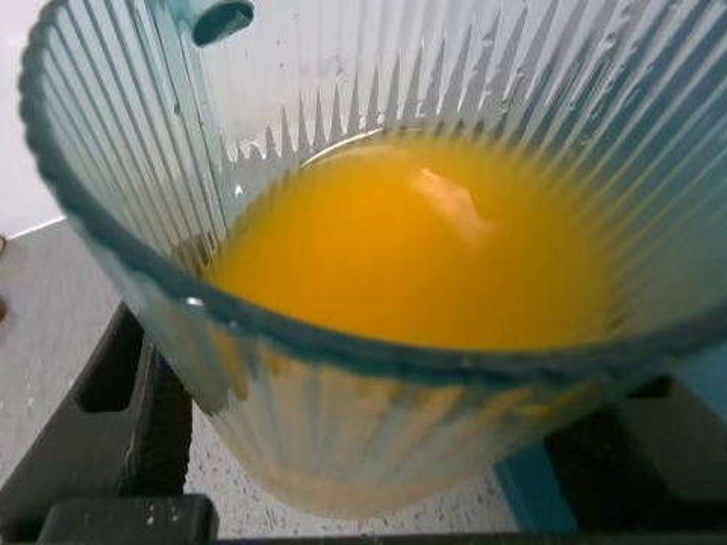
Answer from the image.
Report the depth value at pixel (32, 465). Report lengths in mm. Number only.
64
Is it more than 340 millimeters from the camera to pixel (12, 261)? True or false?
True.
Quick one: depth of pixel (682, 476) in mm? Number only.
72
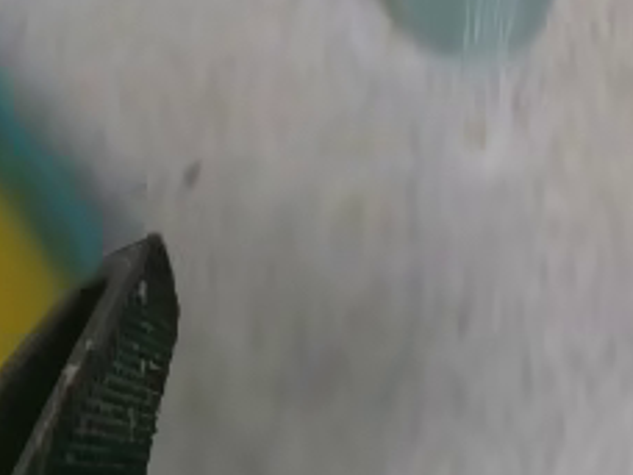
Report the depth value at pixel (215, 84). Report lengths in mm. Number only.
388
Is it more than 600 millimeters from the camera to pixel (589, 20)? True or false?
False.
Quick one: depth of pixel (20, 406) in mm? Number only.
92
